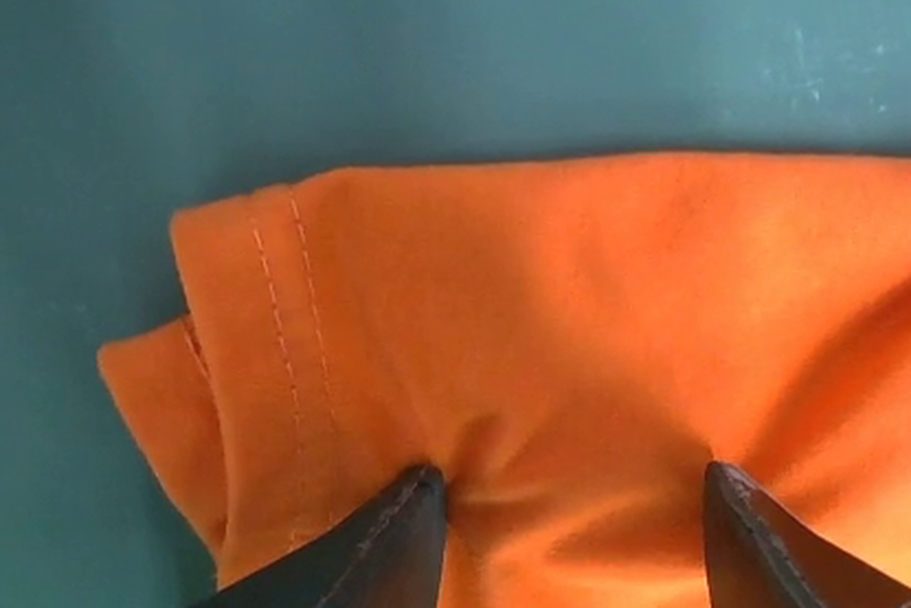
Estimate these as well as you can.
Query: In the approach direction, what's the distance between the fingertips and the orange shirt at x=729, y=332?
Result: 0.013 metres.
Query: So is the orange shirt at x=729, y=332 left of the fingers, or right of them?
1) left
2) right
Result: 2)
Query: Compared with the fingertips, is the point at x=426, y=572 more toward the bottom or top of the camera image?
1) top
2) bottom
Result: 2)
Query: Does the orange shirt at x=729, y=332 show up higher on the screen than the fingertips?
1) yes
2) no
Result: 1)
